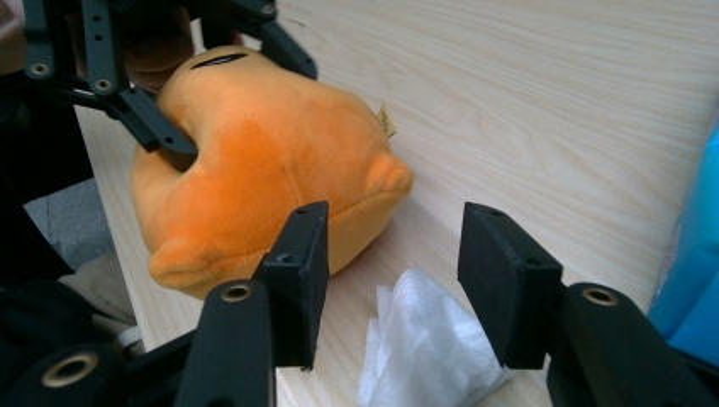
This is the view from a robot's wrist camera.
closest to cam between pixel (97, 206) and pixel (431, 306)? Format: JSON Answer: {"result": "pixel (431, 306)"}
How far is pixel (80, 246) from the wipe at (424, 345), in inches? Format: JSON Answer: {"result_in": 62.1}
I want to know how far the plush toy at (261, 170) is from pixel (431, 306). Report lengths in inches. Format: JSON Answer: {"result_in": 3.4}
Give the depth of the wipe at (424, 345) relative to the camera. Report lengths in inches. Format: JSON Answer: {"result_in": 5.2}
For this image, is the camera closer to the plush toy at (261, 170) or not, when compared with pixel (487, 183)? Format: JSON Answer: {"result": true}
For this image, determine the depth of pixel (206, 302). Report lengths in inches. Format: JSON Answer: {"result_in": 2.5}
Estimate the camera's range to pixel (438, 211). Report lengths in inches. Format: JSON Answer: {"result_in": 8.4}
